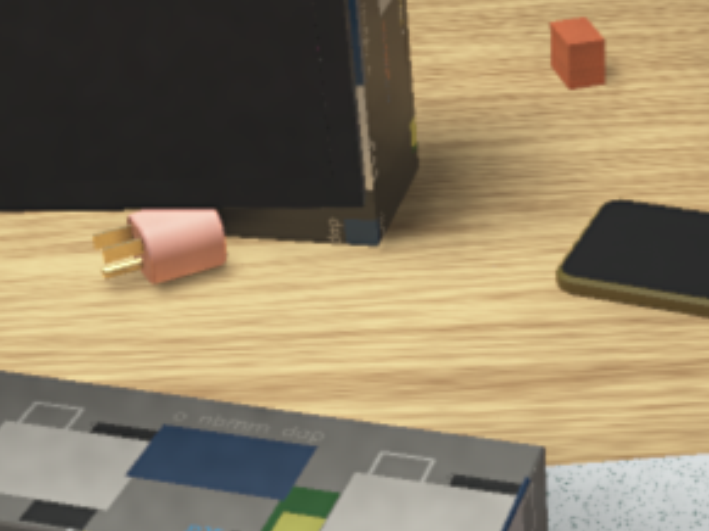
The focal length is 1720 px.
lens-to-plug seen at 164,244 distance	67.9 centimeters
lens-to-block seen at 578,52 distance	80.8 centimeters
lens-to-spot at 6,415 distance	50.0 centimeters
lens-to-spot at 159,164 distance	55.1 centimeters
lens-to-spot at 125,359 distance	64.7 centimeters
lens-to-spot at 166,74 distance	53.4 centimeters
